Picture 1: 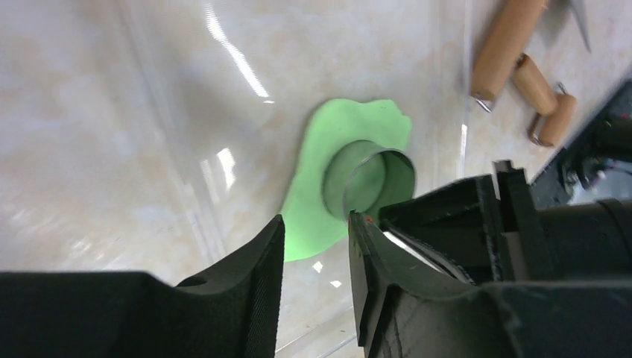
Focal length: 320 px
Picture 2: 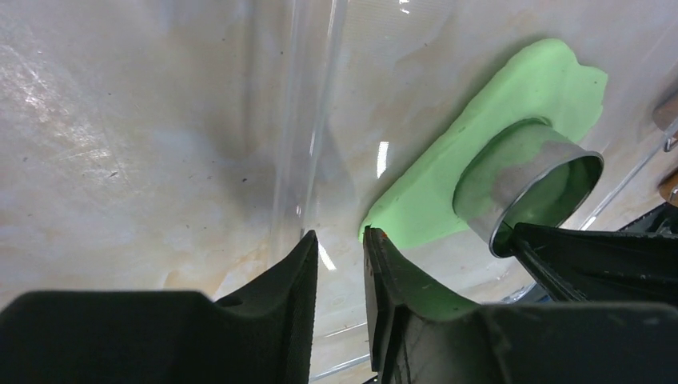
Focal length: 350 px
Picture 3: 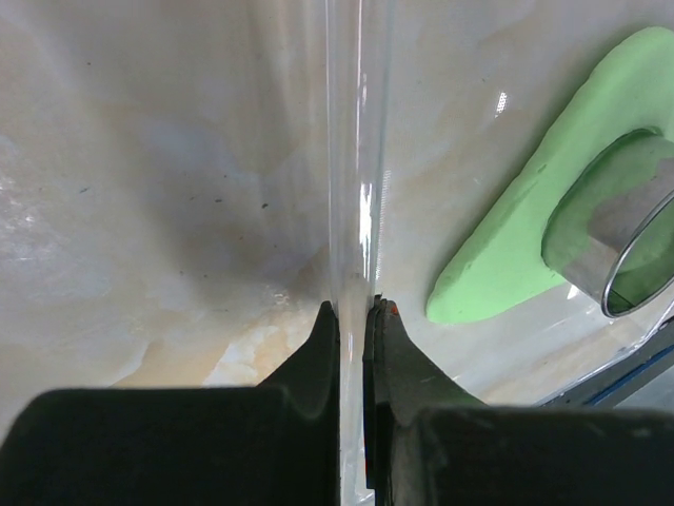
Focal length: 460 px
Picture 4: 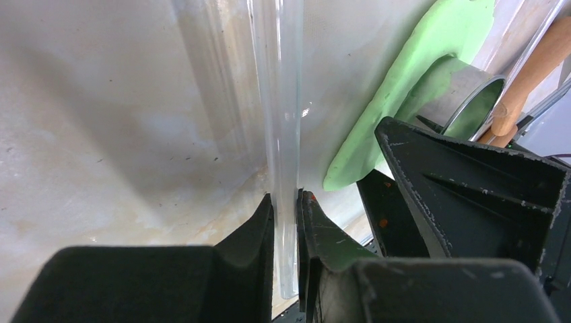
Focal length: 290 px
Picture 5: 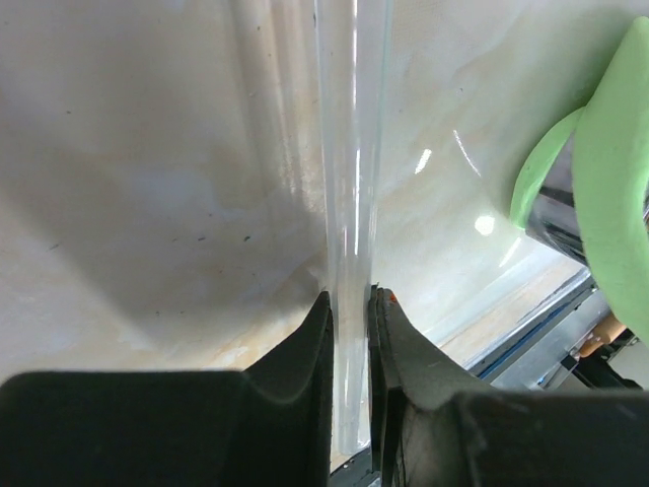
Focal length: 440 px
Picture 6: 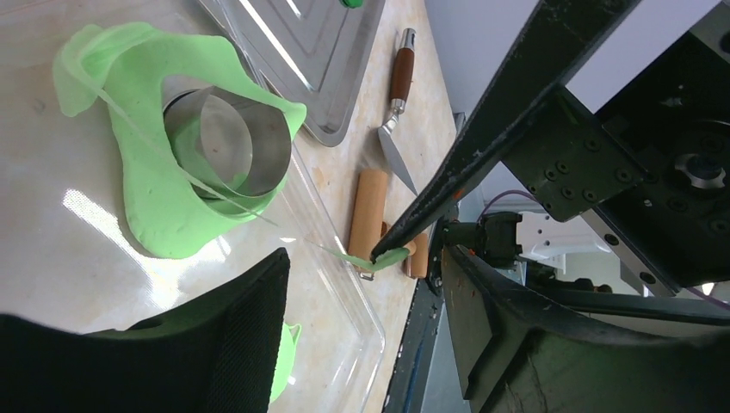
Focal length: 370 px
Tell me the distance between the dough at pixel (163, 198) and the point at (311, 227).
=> 0.149 meters
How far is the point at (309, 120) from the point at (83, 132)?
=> 0.166 meters
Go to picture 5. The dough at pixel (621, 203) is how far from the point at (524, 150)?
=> 0.041 meters
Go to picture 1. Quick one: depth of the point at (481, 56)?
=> 0.289 meters
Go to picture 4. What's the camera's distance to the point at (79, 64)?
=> 0.071 meters
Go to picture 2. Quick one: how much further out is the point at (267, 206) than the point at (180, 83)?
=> 0.043 meters
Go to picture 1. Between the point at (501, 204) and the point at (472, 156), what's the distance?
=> 0.161 meters
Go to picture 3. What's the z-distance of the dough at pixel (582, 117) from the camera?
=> 0.142 meters
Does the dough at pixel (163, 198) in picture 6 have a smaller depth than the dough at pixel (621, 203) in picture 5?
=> no
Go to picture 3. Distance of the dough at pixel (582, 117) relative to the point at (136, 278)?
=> 0.142 meters
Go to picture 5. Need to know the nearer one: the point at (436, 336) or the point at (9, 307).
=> the point at (9, 307)
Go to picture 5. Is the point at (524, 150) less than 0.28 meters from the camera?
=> yes
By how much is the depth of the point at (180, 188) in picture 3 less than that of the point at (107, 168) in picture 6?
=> 0.072 meters
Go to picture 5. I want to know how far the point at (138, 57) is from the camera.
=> 0.071 meters
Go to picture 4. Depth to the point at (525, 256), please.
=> 0.109 meters
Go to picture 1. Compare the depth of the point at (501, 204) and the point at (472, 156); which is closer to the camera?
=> the point at (501, 204)
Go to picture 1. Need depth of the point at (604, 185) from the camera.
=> 0.561 meters
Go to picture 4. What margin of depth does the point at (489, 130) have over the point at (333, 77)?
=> 0.261 meters
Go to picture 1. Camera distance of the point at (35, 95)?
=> 0.147 meters
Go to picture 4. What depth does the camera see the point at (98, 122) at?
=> 0.082 meters
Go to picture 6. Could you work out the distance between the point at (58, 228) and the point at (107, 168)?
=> 0.035 meters
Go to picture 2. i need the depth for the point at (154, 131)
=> 0.104 meters
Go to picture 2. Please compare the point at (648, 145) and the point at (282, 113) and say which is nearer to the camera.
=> the point at (282, 113)
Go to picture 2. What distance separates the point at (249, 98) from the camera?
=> 0.110 meters
